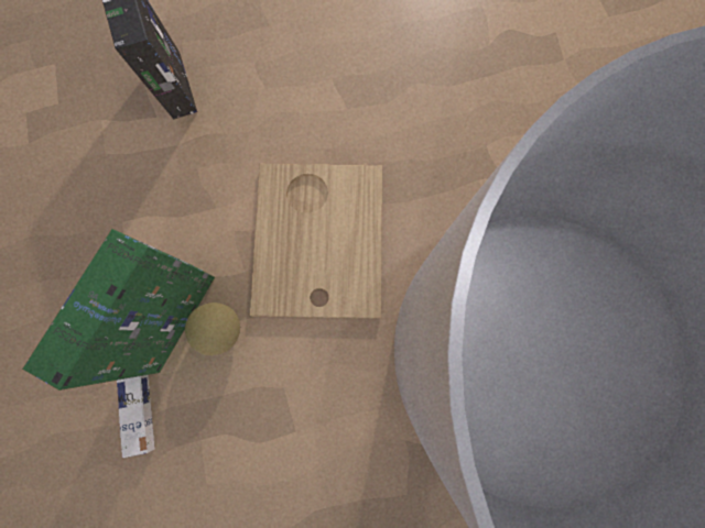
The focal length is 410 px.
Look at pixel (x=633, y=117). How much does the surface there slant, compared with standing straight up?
0°

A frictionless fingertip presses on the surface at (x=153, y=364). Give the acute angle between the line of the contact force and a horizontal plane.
0°

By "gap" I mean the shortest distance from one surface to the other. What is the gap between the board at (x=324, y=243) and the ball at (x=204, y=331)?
0.01 metres

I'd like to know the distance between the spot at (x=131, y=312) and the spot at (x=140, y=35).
0.19 metres

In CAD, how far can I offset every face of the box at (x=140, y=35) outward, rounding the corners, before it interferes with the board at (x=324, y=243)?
0.08 metres

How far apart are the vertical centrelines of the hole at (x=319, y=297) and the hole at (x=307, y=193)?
0.09 metres

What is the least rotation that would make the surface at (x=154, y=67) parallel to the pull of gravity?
0°

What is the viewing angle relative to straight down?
10°

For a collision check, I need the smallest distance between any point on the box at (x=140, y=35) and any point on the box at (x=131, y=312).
0.13 metres

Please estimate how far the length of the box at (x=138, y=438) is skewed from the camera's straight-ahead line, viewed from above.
9°

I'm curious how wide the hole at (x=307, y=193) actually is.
0.03 metres

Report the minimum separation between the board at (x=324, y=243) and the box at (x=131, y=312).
0.03 metres

